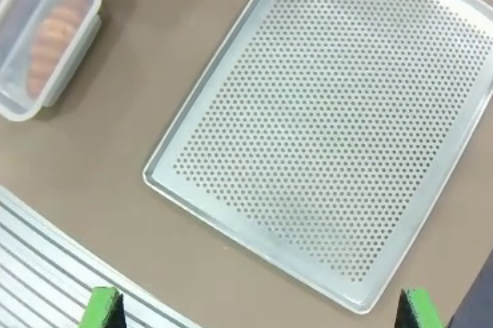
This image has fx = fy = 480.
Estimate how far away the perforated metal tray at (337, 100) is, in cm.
56.6
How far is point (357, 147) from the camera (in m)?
0.547
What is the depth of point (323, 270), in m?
0.539
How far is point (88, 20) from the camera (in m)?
0.514
